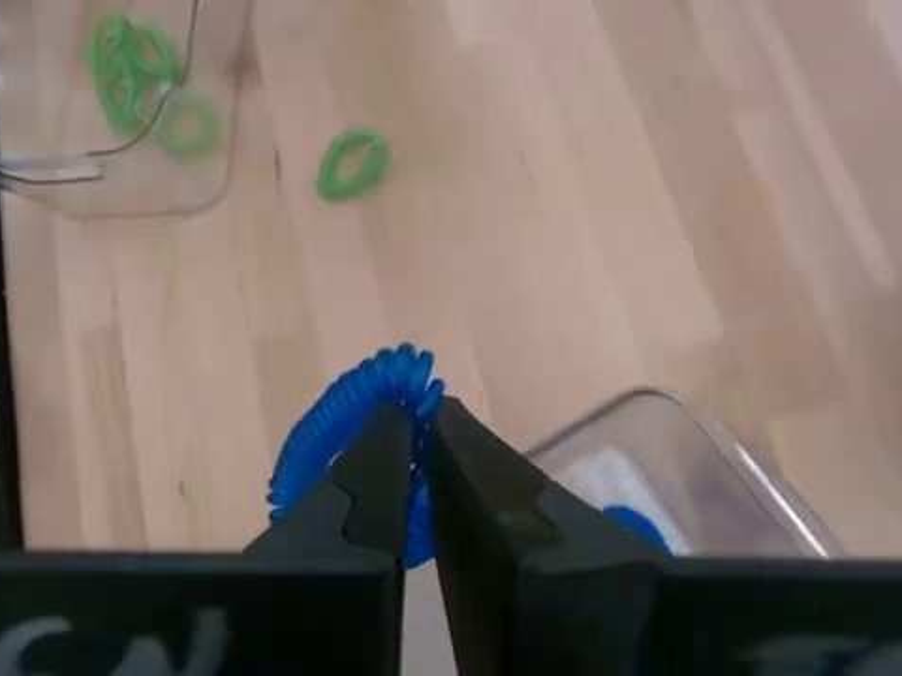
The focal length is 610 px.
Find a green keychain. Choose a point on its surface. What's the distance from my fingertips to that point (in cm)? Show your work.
Where the fingertips would meet: pixel (421, 442), depth ≈ 10.9 cm
Green keychain: pixel (339, 188), depth ≈ 41.6 cm
Forward = object depth - fingertip depth = 41.6 - 10.9 = 30.7 cm
Right of the fingertips ≈ -2.6 cm
Down from the fingertips ≈ -12.1 cm
Distance = √(forward² + right² + down²) = √(30.7² + (-2.6)² + (-12.1)²) = 33.1 cm
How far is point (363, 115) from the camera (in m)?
0.429
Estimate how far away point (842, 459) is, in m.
0.317
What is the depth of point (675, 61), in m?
0.386
